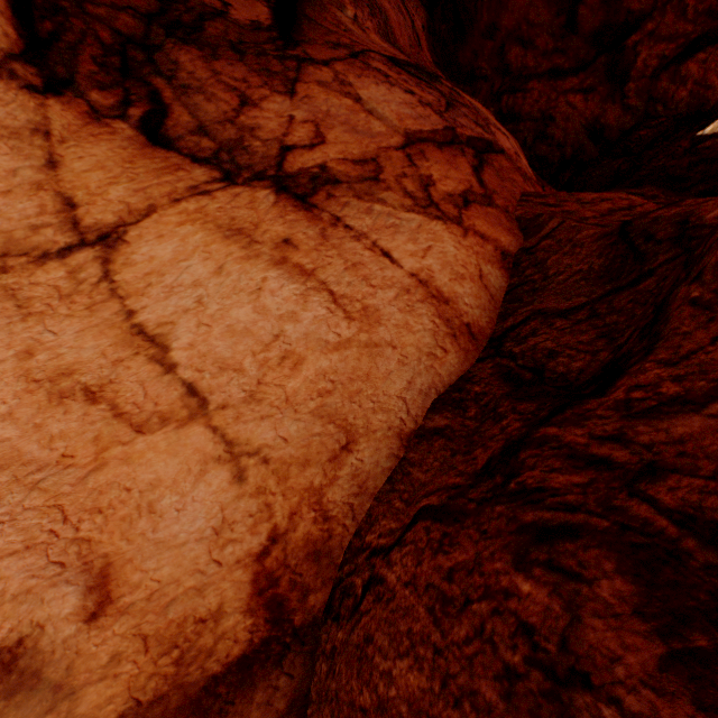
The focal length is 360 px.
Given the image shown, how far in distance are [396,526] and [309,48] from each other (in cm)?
569

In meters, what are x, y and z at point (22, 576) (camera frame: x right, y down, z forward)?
(-2.03, 1.31, 2.17)

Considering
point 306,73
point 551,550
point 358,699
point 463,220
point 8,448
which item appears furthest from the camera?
point 306,73

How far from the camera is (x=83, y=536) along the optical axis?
2.29 meters

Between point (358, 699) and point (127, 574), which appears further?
point (127, 574)

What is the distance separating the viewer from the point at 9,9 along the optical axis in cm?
304

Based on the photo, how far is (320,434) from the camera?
2773mm

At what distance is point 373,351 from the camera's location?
9.66ft

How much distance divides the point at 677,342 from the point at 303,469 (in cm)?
239

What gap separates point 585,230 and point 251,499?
3.69m

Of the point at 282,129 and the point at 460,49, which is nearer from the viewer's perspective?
the point at 282,129

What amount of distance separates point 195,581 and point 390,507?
1437 millimetres

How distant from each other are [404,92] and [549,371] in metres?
4.23

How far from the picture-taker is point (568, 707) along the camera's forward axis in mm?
1029

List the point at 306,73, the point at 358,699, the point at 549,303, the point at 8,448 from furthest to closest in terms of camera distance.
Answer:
1. the point at 306,73
2. the point at 549,303
3. the point at 8,448
4. the point at 358,699

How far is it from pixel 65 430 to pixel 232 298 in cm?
141

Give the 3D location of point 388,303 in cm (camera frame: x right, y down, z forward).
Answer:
(25, -47, 307)

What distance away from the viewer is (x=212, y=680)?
246 cm

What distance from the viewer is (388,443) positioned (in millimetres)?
2904

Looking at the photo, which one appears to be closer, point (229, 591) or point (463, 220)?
point (229, 591)

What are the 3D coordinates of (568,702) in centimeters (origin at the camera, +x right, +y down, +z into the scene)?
(60, 99, 103)

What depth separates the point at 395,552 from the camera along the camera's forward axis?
2.18 meters

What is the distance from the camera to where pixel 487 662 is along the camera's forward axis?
50.2 inches
